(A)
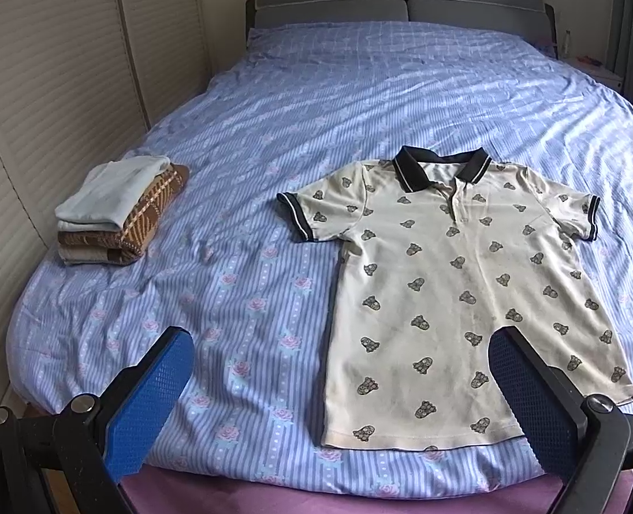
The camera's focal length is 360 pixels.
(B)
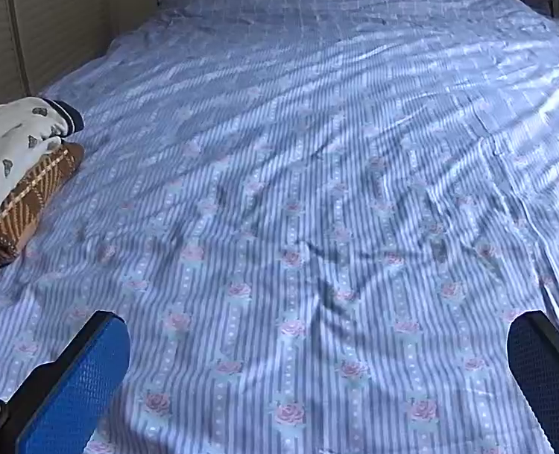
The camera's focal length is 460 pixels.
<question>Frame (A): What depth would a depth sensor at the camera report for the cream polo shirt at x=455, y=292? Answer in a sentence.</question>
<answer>I'd say 424 millimeters.</answer>
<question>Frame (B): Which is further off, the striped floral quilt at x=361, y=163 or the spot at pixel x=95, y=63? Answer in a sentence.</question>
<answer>I think the spot at pixel x=95, y=63.</answer>
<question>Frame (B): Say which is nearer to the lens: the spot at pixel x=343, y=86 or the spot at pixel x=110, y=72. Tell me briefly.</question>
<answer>the spot at pixel x=343, y=86</answer>
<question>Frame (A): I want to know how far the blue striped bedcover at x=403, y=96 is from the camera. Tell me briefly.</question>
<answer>866 millimeters or so.</answer>
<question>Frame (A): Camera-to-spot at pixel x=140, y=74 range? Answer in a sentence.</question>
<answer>It's 1511 millimeters away.</answer>
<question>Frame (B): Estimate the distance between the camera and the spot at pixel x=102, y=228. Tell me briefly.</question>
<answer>Looks like 517 millimeters.</answer>
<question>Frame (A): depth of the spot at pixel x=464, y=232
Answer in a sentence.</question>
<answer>It's about 489 millimeters away.</answer>
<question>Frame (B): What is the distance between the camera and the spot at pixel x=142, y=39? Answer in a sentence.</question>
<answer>It's 1262 millimeters away.</answer>
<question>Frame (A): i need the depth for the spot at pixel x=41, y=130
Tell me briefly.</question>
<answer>Roughly 964 millimeters from the viewpoint.</answer>
